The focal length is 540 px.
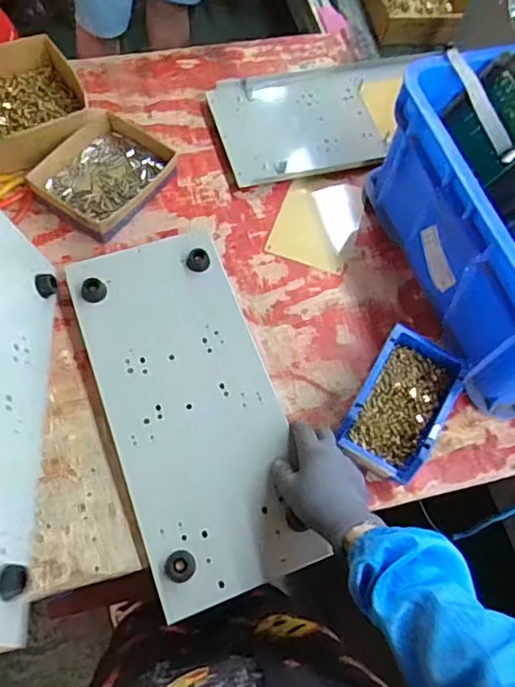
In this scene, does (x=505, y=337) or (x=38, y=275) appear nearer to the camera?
(x=505, y=337)

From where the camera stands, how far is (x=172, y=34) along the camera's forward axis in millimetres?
1547

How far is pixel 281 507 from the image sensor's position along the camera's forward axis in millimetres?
609

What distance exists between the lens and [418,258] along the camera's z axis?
736mm

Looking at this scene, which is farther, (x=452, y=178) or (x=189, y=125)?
(x=189, y=125)

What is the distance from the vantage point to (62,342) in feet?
2.270

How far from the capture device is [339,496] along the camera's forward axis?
0.531 metres

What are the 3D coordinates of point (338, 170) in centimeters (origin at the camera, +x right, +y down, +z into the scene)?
(12.3, -26.3, 82.2)

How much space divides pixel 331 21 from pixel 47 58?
0.493m

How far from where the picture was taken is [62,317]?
703 mm

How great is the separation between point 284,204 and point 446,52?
0.281m

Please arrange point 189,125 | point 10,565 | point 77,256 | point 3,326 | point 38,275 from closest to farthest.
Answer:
point 10,565 < point 3,326 < point 38,275 < point 77,256 < point 189,125

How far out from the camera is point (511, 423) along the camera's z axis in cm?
68.7

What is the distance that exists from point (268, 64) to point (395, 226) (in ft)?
1.276

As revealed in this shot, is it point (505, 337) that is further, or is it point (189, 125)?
point (189, 125)

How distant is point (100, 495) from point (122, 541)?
0.186 feet

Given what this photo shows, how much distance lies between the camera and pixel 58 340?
0.692 metres

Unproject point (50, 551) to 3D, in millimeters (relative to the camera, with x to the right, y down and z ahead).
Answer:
(-226, 228, 591)

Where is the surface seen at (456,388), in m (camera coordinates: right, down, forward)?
(0.232, 0.052, 0.629)

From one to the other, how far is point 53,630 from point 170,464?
0.905m

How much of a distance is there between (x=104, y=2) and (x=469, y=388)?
46.79 inches

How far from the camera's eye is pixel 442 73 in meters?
0.662

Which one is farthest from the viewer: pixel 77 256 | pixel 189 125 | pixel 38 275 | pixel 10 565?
pixel 189 125
